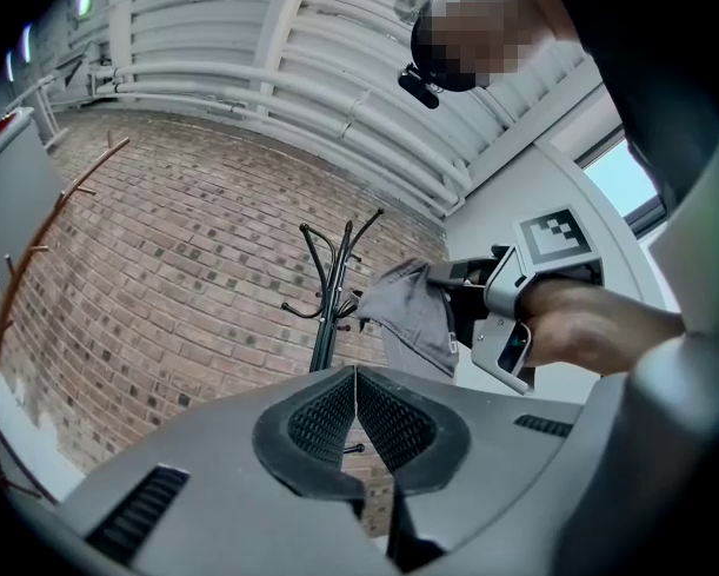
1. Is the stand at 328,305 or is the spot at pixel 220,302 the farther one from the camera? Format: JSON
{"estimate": "spot at pixel 220,302"}
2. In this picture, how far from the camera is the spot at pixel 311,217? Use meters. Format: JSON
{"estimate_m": 0.887}
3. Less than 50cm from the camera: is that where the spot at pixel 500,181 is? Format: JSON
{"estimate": false}
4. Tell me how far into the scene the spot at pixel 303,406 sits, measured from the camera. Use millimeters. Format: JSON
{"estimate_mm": 65}
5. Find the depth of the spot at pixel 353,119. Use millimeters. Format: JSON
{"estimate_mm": 913}
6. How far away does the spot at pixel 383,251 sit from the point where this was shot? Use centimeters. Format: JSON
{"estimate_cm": 104.9}
